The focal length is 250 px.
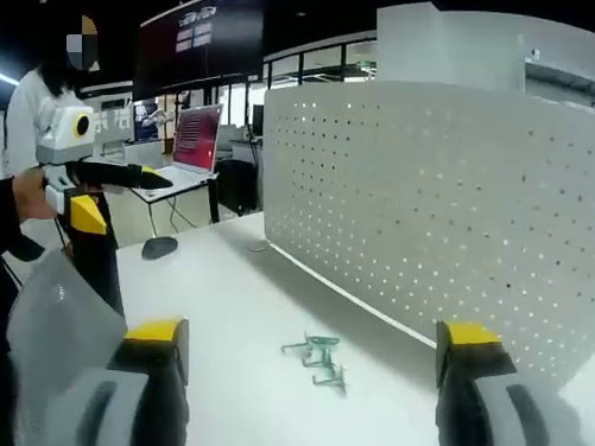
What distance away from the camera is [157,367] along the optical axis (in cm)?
6.7

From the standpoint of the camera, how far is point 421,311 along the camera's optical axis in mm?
332

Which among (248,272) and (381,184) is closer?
(381,184)

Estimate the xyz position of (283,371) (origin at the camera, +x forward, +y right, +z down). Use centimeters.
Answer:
(30.1, -2.1, 20.5)

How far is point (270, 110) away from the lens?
491 millimetres

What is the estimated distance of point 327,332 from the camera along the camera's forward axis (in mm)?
371

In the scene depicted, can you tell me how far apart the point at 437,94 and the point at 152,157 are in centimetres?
451.2

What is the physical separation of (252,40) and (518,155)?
0.688 metres

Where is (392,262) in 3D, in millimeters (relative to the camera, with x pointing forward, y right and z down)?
(354, 141, 61)

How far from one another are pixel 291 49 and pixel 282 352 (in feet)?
17.082

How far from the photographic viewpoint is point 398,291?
35.8cm

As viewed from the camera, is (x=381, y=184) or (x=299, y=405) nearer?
(x=299, y=405)

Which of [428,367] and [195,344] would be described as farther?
[195,344]

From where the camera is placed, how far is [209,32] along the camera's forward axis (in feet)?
1.912

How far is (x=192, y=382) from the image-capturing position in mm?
267

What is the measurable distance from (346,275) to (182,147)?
0.821m

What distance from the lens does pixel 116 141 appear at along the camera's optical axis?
427.6cm

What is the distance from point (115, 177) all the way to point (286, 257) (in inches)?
16.04

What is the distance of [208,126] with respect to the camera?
2.567 feet

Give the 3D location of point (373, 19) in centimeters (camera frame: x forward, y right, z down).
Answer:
(245.0, 100.9, -274.1)

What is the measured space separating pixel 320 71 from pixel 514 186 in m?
4.577

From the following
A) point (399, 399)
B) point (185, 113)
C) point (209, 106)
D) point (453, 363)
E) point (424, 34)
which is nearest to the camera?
point (453, 363)

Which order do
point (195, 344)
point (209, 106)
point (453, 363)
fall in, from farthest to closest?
point (209, 106)
point (195, 344)
point (453, 363)
